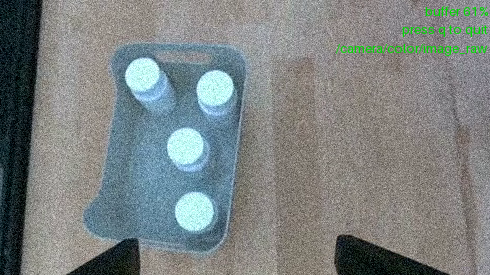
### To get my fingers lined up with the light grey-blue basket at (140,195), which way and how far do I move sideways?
Centering the tool tip on the light grey-blue basket at (140,195) calls for a sideways translation of 8.5 centimeters left.

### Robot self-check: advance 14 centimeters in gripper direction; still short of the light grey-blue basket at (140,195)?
yep

